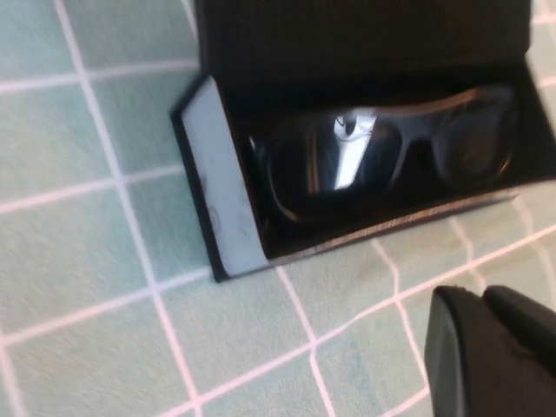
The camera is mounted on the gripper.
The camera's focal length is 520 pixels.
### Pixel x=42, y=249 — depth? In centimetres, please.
16.8 cm

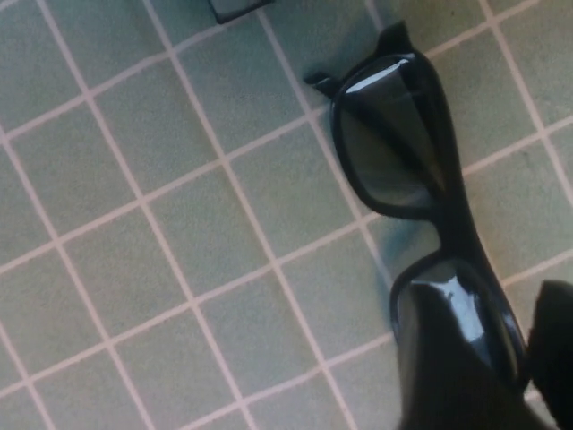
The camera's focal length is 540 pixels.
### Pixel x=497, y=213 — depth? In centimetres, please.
23.4 cm

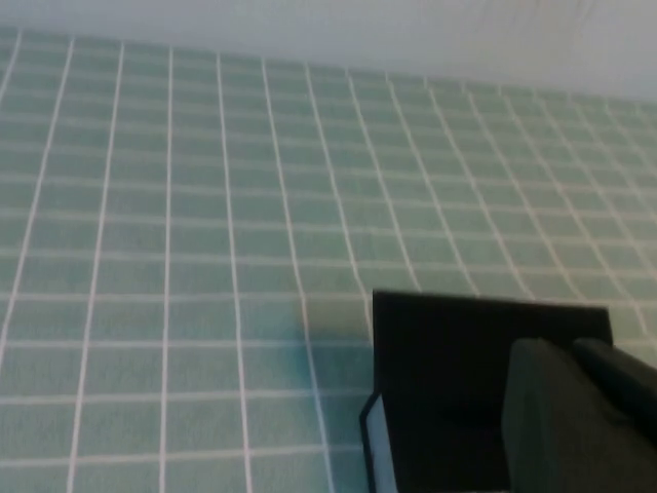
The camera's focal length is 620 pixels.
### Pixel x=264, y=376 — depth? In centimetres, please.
41.4 cm

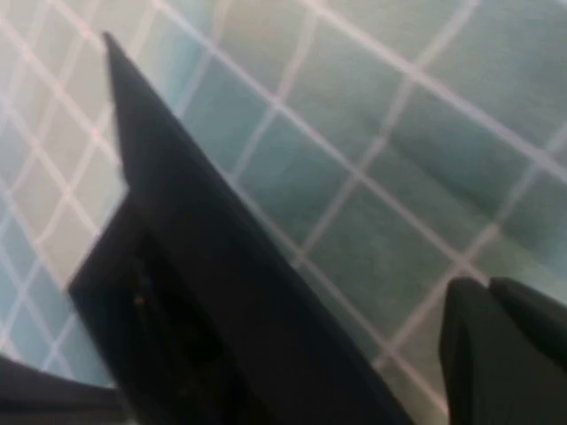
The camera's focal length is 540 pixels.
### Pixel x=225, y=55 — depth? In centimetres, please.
27.2 cm

